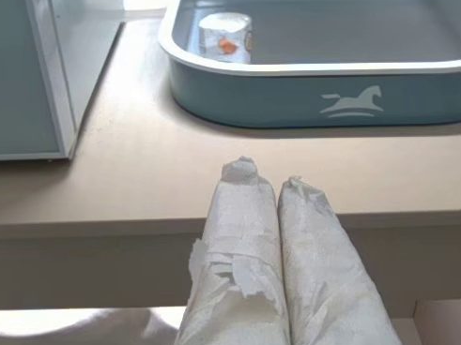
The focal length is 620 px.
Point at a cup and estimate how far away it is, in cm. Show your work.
Pixel: (223, 34)
Opposite edges: (198, 37), (251, 37)
Size in the image = 251 - 198 = 53 px
Actual size ≈ 5.0 cm
Distance from the camera = focal length × actual size / size in the image = 620 × 5.0 / 53 = 58.5 cm
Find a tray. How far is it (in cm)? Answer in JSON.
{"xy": [352, 97], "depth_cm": 54.0}
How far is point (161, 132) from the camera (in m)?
0.561
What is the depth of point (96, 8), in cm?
61.4
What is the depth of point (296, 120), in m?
0.554
